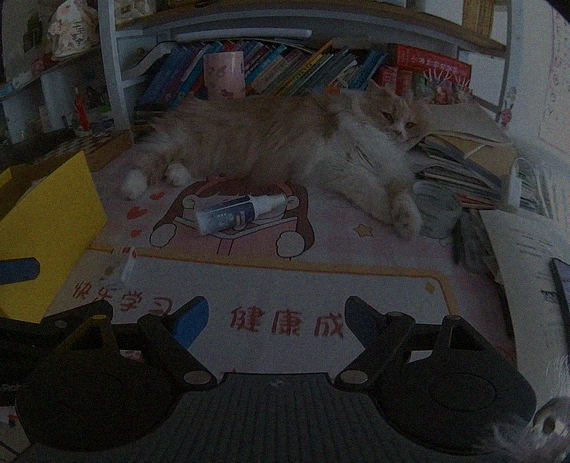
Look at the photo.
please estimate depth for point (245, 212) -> 0.310 m
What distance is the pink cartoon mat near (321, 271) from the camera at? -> 0.271 m
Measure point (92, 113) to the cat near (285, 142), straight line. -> 0.758 m
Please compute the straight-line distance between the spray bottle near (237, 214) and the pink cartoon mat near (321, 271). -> 0.116 m
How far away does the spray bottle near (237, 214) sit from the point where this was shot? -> 0.307 m
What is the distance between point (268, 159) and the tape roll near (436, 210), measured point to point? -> 0.242 m
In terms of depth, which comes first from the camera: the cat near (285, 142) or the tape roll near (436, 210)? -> the tape roll
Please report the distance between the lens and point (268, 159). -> 0.377 m
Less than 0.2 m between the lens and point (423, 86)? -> no
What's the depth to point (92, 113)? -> 0.674 m
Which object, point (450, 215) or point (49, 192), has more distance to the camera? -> point (450, 215)
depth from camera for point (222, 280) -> 0.261 m
